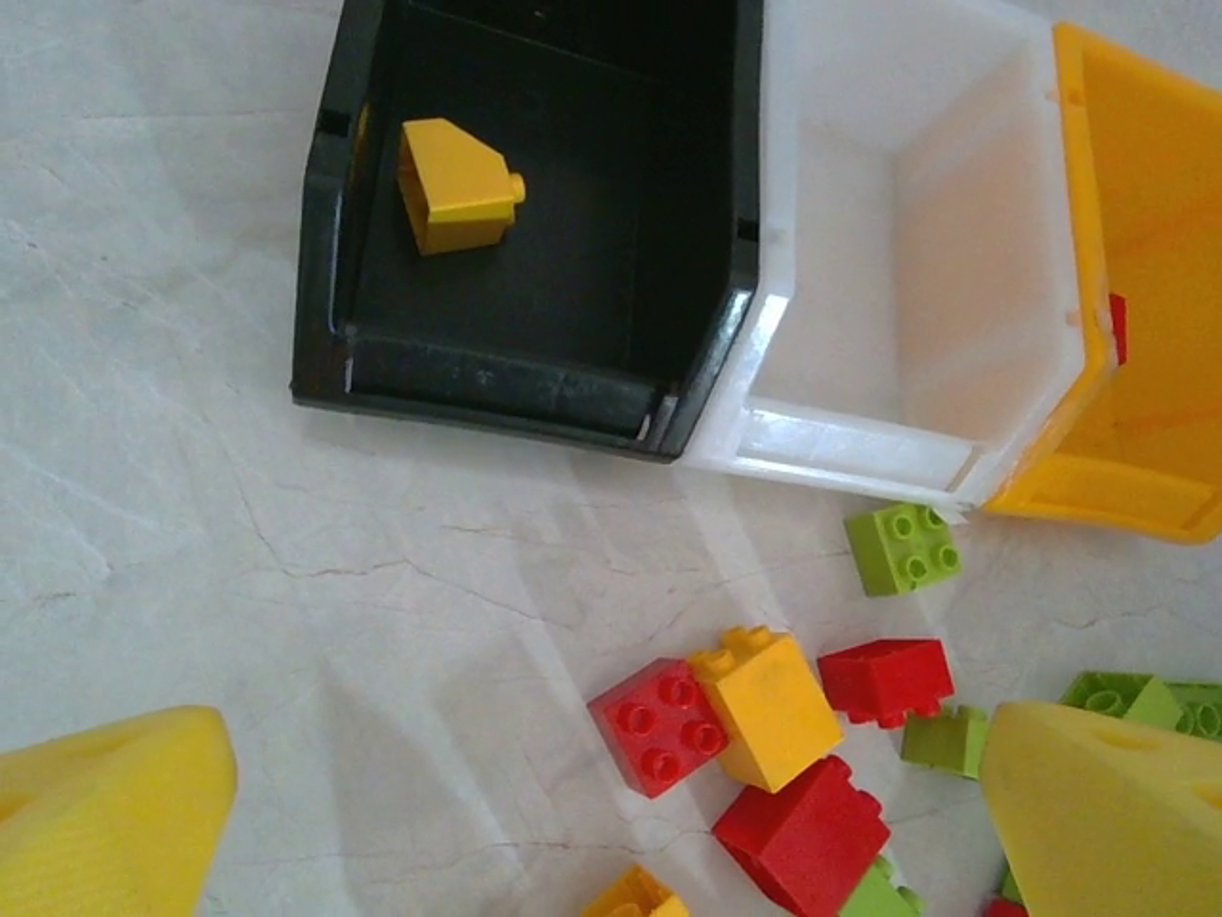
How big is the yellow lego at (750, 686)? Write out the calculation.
Real size ≈ 4.9 cm
Edges: (724, 635), (796, 774)
Size in the image = √((796 - 724)² + (774 - 635)²) = 157 px
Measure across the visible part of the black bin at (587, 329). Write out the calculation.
Real size ≈ 12.1 cm
Edges: (304, 205), (756, 231)
Size in the image = √((756 - 304)² + (231 - 205)²) = 453 px
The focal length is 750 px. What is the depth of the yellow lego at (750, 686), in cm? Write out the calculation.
Distance from the camera = focal length · real size / size in the image = 750 · 4.9 / 157 = 23.4 cm
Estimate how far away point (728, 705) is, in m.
0.23
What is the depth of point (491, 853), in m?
0.23
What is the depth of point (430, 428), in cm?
25.1
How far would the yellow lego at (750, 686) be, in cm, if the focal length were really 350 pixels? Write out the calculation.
Distance from the camera = focal length · real size / size in the image = 350 · 4.9 / 157 = 10.9 cm
